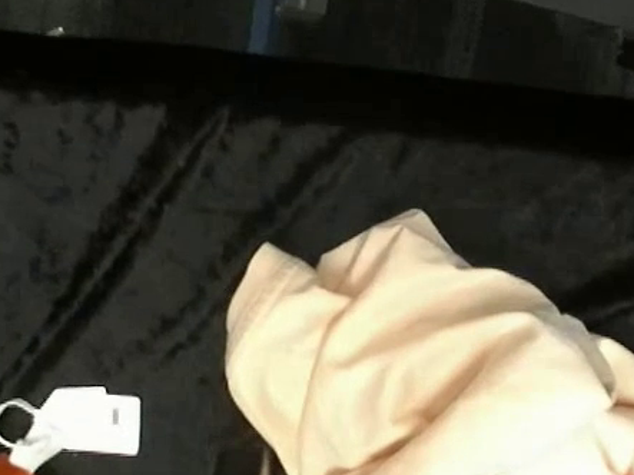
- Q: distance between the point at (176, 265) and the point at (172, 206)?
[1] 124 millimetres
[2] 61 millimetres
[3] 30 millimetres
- 3
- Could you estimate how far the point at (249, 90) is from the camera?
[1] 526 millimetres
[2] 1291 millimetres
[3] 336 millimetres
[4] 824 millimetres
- 1
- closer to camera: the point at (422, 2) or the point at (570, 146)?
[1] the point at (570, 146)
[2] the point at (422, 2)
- 1
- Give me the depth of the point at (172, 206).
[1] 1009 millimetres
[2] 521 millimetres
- 2
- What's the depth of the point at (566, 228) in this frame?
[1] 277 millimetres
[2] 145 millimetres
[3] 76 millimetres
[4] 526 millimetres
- 4
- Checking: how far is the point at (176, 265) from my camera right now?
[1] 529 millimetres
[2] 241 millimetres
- 1
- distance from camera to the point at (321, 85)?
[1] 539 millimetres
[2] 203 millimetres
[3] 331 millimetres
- 1
